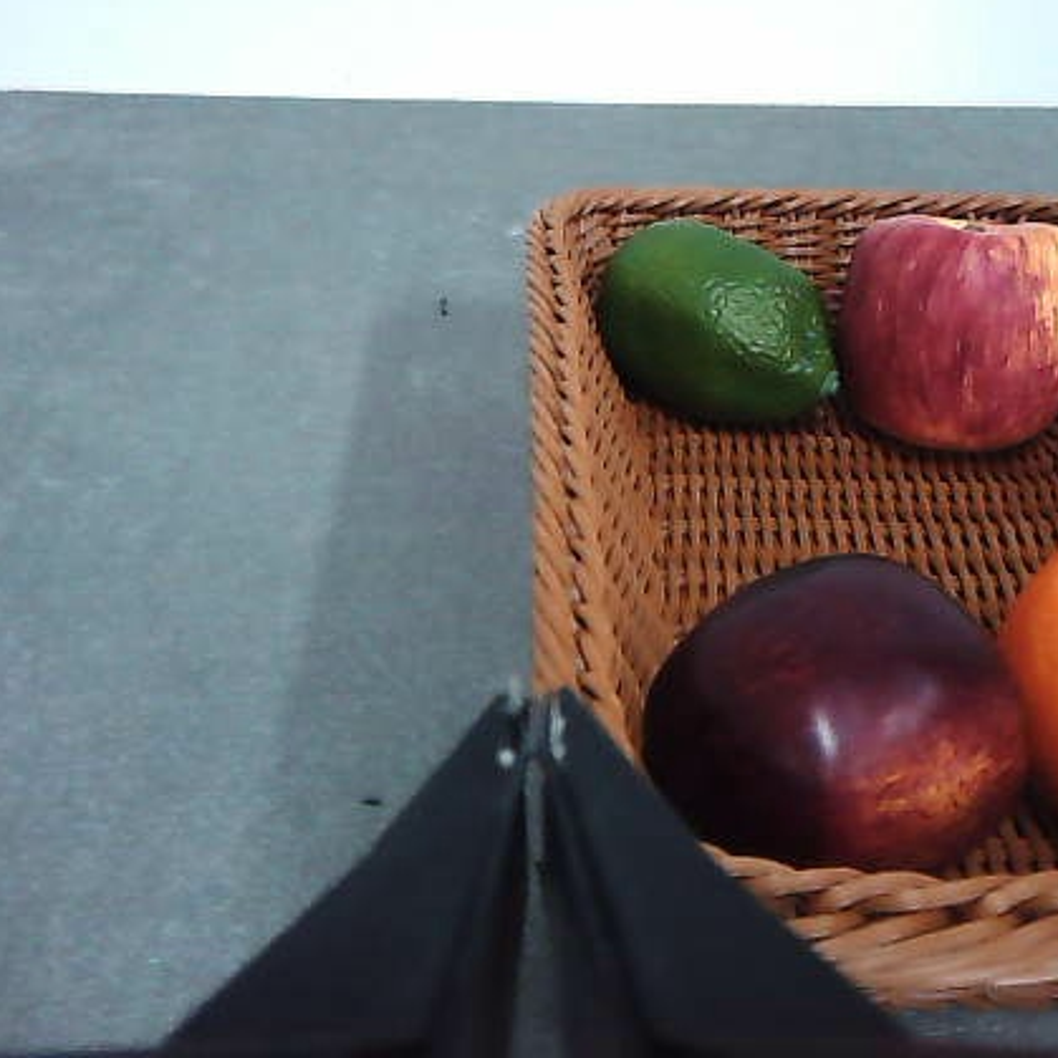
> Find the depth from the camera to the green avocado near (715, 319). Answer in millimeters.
346 mm.
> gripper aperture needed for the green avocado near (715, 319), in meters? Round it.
0.06 m.
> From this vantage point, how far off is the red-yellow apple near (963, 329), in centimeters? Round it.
33 cm.
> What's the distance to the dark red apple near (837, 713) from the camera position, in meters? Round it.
0.20 m.
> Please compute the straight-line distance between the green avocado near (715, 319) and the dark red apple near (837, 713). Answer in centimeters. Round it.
17 cm.
